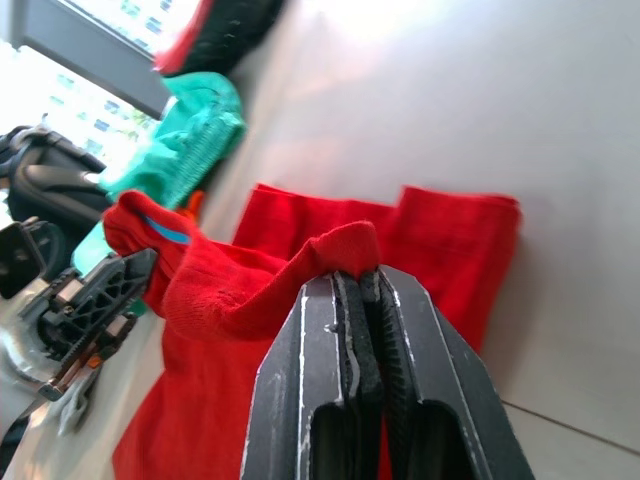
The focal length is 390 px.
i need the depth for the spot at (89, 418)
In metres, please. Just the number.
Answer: 0.394
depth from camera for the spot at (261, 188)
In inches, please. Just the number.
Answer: 10.0
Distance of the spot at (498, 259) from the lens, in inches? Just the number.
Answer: 4.8
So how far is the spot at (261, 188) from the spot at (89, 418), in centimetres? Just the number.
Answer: 32.3
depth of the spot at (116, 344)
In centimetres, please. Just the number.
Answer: 26.7
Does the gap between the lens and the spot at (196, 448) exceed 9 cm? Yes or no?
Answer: yes
